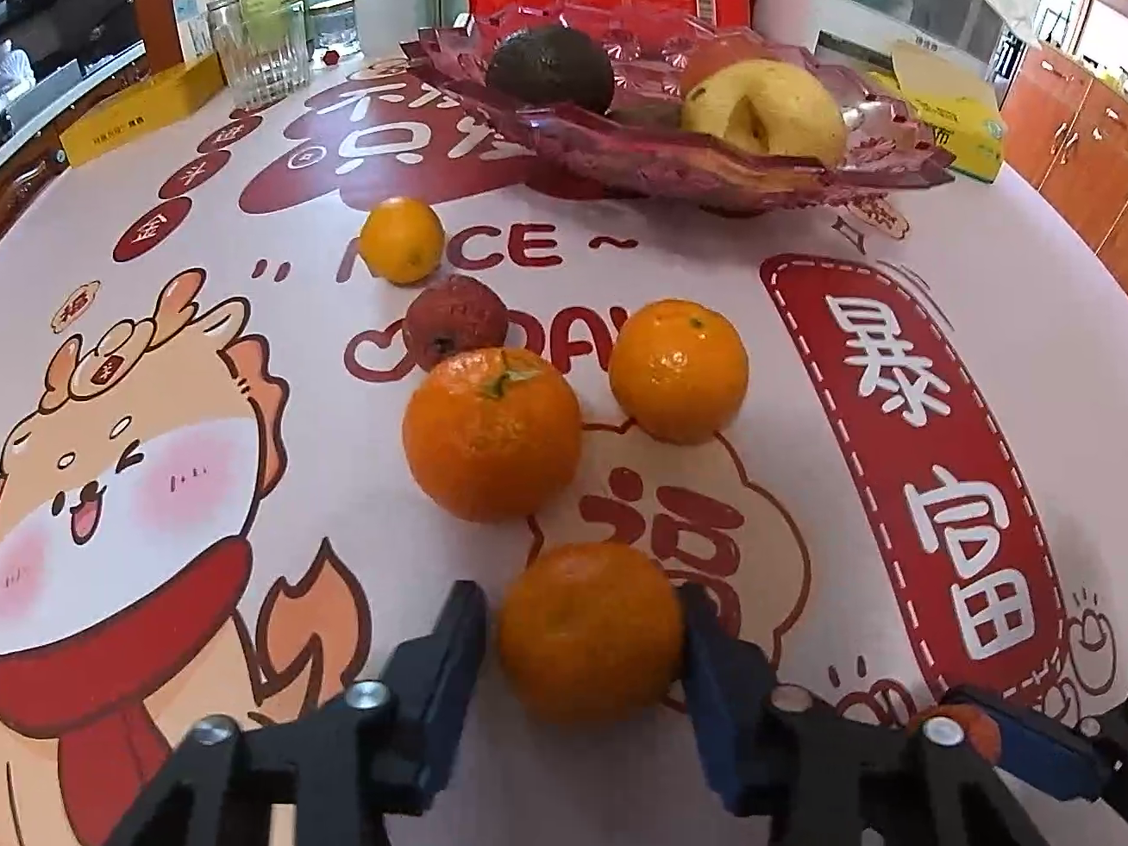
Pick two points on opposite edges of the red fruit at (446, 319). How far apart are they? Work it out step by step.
Real size ≈ 3.1 cm
Opposite edges: (403, 335), (502, 301)
Size in the image = √((502 - 403)² + (335 - 301)²) = 105 px
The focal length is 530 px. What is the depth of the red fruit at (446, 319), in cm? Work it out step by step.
Depth = focal length × real size / size in the image = 530 × 3.1 / 105 = 15.6 cm
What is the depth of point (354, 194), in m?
0.23
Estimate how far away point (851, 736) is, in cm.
6.5
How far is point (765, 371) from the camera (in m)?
0.18
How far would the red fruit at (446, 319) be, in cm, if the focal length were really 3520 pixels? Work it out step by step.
Depth = focal length × real size / size in the image = 3520 × 3.1 / 105 = 103.9 cm
